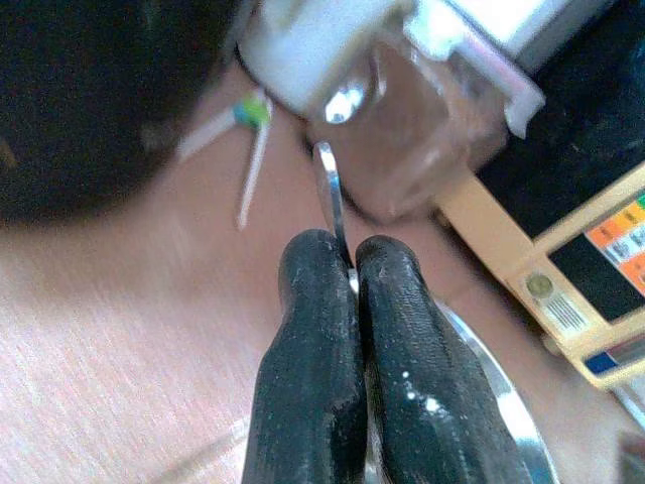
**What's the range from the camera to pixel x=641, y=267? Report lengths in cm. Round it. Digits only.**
30

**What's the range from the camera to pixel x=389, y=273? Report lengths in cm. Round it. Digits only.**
7

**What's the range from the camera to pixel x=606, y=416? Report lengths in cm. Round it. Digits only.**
37

